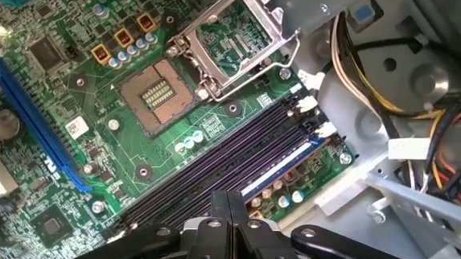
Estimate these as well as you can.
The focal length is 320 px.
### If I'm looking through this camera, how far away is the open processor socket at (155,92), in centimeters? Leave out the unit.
21.8

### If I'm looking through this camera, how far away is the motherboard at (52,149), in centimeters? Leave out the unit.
20.6

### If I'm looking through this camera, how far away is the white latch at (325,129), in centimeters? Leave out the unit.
20.3

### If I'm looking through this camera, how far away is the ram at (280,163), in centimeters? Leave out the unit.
19.8

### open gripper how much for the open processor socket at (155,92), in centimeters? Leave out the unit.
4.0

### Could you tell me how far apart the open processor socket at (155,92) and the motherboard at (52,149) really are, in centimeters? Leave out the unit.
7.6

